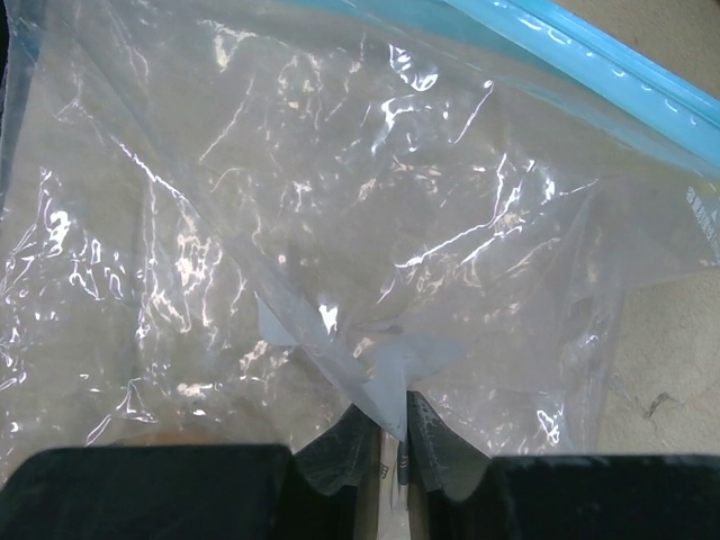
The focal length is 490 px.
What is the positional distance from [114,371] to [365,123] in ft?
0.425

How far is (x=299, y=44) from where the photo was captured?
175 mm

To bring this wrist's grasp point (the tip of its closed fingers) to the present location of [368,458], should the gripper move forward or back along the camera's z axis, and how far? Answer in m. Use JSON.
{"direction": "back", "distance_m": 0.058}

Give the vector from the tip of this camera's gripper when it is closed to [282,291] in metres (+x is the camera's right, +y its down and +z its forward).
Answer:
(-0.038, -0.030, 0.035)

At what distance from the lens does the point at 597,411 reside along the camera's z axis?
178 millimetres

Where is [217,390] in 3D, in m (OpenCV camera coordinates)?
(-0.052, 0.045, 0.185)

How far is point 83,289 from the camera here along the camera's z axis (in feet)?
0.608

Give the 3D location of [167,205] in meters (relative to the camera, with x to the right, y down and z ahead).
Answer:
(-0.069, -0.023, 0.181)

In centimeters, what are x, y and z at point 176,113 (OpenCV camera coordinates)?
(-6.5, -5.6, 17.9)

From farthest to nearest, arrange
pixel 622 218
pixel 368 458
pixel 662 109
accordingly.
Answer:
pixel 622 218 > pixel 662 109 > pixel 368 458

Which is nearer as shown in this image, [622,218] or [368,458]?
[368,458]

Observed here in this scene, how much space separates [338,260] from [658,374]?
0.427ft

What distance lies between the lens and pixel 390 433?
104mm

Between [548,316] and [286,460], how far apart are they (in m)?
0.159

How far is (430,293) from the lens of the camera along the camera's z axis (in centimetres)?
17.7

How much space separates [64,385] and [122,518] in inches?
7.26

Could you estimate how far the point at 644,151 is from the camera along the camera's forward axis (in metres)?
0.168

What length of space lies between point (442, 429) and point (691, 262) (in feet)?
0.437

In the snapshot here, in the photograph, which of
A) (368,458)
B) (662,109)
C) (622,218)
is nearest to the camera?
(368,458)

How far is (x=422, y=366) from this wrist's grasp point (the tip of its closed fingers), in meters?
0.035

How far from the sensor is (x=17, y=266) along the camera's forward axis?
187 mm

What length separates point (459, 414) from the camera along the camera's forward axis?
0.179m

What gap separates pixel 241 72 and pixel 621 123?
5.39 inches

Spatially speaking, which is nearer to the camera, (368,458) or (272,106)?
(368,458)

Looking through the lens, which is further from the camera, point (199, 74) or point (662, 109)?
point (199, 74)

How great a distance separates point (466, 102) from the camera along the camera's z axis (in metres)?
0.173

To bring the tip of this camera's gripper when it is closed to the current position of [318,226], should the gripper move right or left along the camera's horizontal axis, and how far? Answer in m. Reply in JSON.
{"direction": "left", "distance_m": 0.024}
